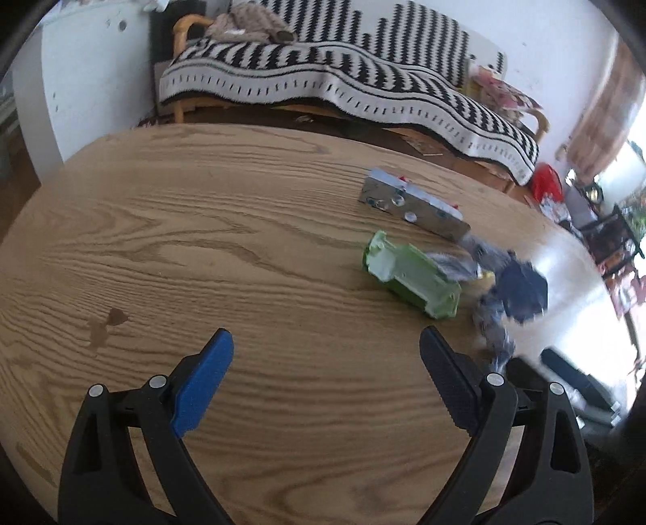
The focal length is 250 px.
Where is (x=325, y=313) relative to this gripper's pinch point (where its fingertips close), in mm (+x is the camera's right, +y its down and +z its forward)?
(1, 0, 35)

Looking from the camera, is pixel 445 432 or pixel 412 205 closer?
pixel 445 432

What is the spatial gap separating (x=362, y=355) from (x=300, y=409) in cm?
5.3

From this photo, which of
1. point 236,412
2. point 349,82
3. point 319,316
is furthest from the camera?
point 349,82

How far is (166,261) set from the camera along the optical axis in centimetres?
16.3

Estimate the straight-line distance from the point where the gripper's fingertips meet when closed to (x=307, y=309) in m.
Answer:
0.04

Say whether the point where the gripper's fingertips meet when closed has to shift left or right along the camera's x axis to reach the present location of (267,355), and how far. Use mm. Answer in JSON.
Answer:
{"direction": "left", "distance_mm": 34}

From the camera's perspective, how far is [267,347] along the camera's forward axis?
145 mm

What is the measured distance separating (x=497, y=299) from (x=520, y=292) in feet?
0.09

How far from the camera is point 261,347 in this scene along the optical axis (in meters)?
0.14

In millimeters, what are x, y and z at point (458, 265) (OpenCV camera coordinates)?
(118, 3, 198)

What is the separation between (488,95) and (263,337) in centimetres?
145.6

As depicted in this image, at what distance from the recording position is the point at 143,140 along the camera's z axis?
249 mm

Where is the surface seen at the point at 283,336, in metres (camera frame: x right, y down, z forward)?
(-0.026, 0.047, 0.151)

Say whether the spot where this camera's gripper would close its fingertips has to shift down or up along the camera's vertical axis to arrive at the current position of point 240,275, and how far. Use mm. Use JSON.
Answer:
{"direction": "up", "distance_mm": 25}

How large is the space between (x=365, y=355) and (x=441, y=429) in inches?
3.15

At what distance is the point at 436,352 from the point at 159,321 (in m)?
0.16

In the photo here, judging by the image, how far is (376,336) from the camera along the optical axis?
16.3 cm

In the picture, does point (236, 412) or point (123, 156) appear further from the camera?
point (123, 156)

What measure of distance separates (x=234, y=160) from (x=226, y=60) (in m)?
0.73

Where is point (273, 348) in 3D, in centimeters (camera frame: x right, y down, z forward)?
(-3.2, 5.3, 14.5)

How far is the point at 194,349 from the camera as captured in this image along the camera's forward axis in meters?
0.13

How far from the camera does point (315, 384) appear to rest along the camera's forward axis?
0.450ft

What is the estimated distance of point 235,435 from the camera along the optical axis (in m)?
0.11

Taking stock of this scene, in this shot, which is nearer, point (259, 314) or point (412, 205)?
point (259, 314)

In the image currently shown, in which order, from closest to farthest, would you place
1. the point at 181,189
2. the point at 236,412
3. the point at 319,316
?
the point at 236,412
the point at 319,316
the point at 181,189

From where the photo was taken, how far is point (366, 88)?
2.236 ft
